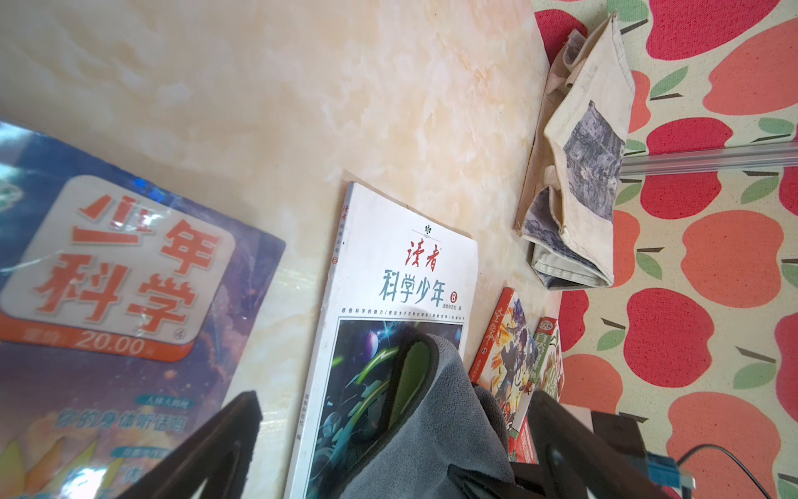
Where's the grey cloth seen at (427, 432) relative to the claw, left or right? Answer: right
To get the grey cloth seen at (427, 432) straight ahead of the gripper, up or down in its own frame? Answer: down
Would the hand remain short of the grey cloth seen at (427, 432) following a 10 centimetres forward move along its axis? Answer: nope
